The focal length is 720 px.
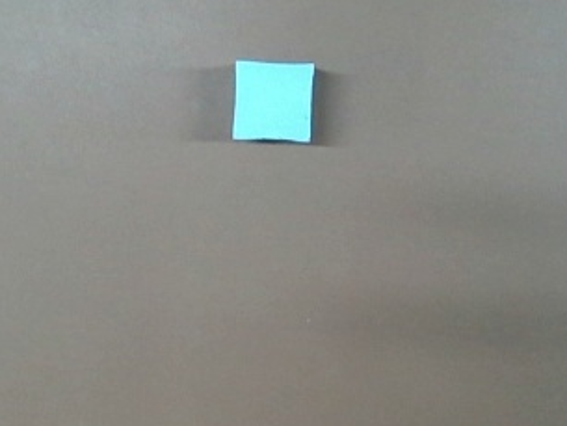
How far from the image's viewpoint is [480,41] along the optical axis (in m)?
0.61

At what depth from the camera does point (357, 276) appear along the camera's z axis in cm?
63.5

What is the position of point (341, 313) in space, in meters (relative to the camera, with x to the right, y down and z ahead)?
(0.050, 0.089, 0.640)

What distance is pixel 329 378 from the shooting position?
2.130ft

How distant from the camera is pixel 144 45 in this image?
60.4 centimetres

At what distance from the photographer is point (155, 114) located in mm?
613

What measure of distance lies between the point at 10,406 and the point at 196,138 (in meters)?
0.31

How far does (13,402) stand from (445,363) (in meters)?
0.40

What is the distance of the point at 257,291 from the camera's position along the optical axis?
0.64 metres

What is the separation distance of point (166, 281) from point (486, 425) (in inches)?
12.48

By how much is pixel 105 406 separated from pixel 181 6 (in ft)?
1.19

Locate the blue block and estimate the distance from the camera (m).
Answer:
(276,103), 0.551 m

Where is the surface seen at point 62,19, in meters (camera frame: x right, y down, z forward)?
(-0.186, -0.162, 0.600)

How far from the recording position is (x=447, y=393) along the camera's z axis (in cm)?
65.1

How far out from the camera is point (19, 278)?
24.95 inches
